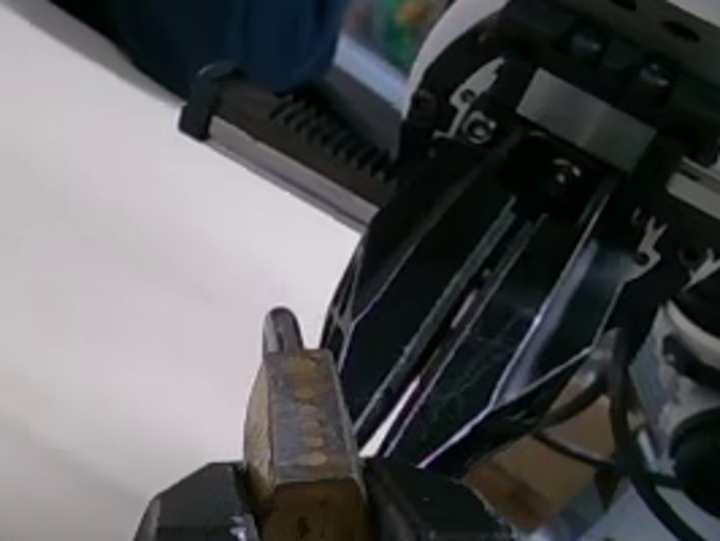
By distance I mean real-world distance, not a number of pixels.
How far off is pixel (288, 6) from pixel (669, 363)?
44.7 centimetres.
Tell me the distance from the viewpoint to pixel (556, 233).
15.3 centimetres.
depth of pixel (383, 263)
14.8 centimetres.
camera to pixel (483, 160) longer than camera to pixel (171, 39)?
Nope.
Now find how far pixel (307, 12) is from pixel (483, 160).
60.5 centimetres.
